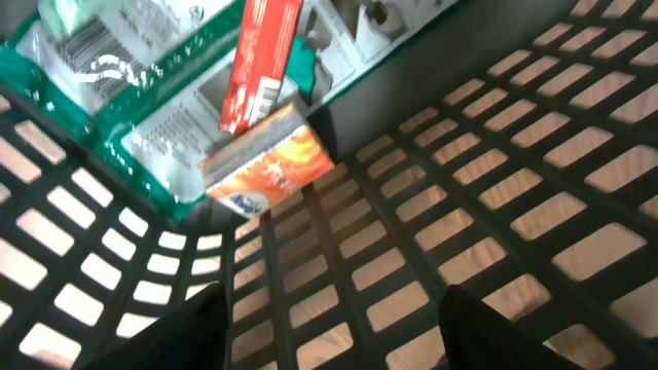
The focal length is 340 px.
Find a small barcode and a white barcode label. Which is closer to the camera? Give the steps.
Small barcode: pixel (93, 44), depth ≈ 18.4 cm
White barcode label: pixel (270, 85), depth ≈ 20.7 cm
Compare the depths: 18.4 < 20.7
Closer: small barcode
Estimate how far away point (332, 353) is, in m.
0.144
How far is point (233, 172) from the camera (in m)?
0.200
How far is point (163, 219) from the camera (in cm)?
23.6
